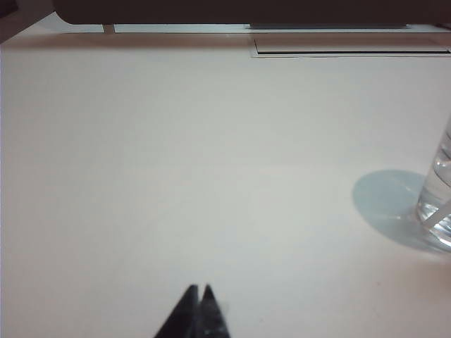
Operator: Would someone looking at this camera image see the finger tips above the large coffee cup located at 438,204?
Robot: no
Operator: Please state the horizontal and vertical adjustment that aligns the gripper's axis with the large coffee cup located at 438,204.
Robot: right 170 mm; down 66 mm
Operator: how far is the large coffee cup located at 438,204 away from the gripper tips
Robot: ~232 mm
